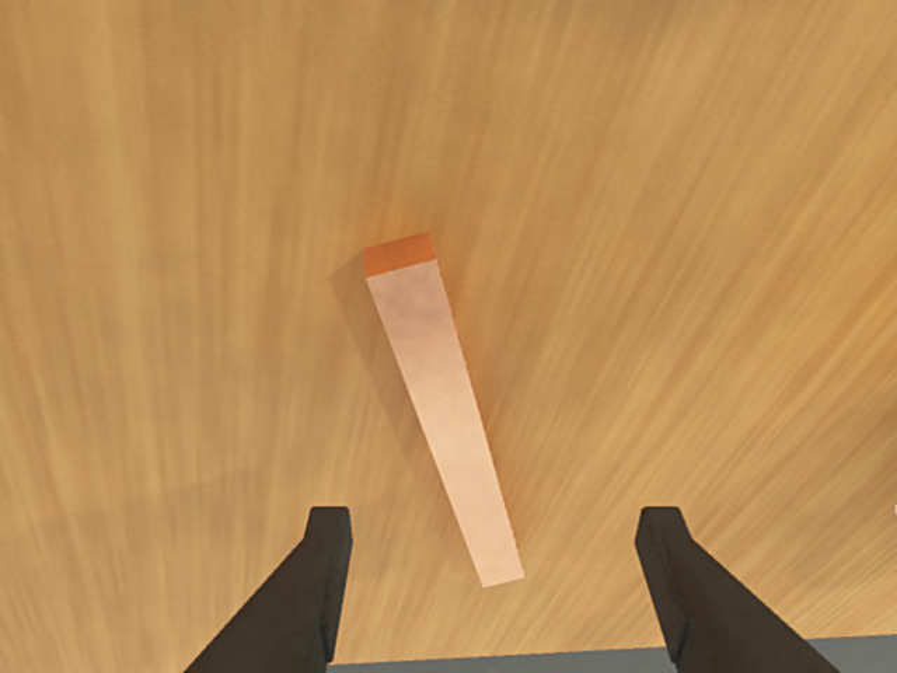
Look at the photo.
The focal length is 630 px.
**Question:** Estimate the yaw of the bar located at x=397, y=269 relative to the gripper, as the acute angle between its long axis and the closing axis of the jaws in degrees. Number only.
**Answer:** 78

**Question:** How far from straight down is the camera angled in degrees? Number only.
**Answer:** 42

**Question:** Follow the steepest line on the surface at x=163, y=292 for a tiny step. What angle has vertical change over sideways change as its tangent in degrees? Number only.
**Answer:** 0

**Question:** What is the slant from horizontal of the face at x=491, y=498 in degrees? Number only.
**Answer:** 0

